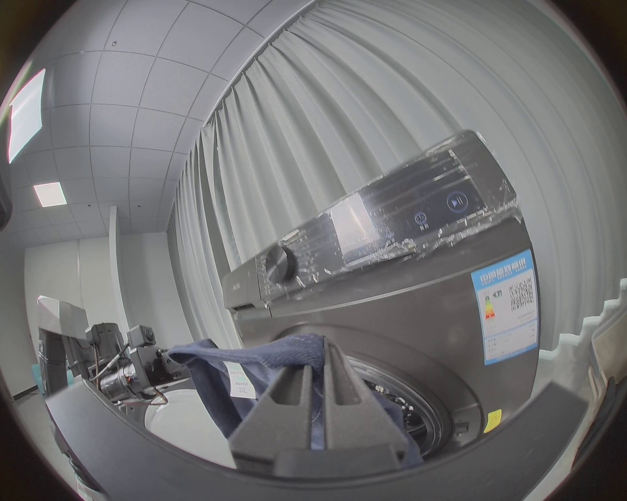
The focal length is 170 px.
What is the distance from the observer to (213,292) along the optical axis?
55.35 inches

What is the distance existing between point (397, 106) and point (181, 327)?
14.543ft

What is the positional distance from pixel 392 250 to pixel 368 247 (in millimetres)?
26

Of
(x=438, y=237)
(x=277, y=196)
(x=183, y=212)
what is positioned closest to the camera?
(x=438, y=237)

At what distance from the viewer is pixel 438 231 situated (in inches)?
5.16

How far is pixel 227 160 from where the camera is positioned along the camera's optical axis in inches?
53.16

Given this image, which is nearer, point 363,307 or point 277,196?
point 363,307

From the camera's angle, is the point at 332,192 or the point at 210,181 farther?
the point at 210,181

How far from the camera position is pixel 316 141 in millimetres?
894

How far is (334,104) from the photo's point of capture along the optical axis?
2.520 feet

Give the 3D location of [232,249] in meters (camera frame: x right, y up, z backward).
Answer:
(-0.657, 0.000, -1.292)

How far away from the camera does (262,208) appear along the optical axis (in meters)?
1.112

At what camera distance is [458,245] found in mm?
126

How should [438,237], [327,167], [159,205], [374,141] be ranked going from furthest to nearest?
1. [159,205]
2. [327,167]
3. [374,141]
4. [438,237]

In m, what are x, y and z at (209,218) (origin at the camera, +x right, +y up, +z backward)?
(-0.945, 0.281, -1.381)

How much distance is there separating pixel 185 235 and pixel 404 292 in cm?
232.8

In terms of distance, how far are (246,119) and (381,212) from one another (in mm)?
1623

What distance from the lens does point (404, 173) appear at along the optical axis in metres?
0.154

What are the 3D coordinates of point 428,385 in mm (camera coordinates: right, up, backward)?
(148, -176, -155)

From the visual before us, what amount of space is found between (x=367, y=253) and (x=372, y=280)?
0.032 metres

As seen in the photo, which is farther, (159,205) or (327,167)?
(159,205)

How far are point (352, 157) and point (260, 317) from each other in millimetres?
729

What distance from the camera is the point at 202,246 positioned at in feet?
4.637
